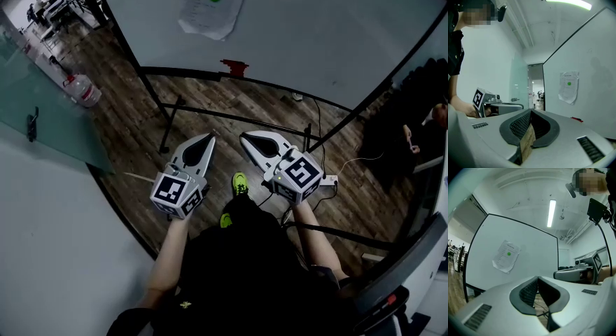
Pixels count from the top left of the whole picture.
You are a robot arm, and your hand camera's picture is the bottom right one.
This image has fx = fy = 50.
For this image, determine the depth of the paper located at x=506, y=255. Use m. Tell me briefly. -> It's roughly 0.48 meters from the lens.
How far is the paper located at x=506, y=255 away from the spot at x=532, y=258? Use m. Tell me briefly. -> Just about 0.28 meters.
how far away is the spot at x=562, y=255 from the camera in this shot
Use m. Tell me briefly. -> Roughly 3.15 meters.
Estimate how far the spot at x=562, y=255 lies from the spot at x=575, y=250 in the physical scene. Use m. Tell me briefly. -> Best guess: 1.06 meters.
Find the real distance, not the image one, between the spot at x=545, y=216 and the spot at x=502, y=272. Use m. Tell me briefly. -> approx 3.19 meters
From the camera's point of view, is the spot at x=545, y=216 more than 6 meters away? (Y/N) -> N
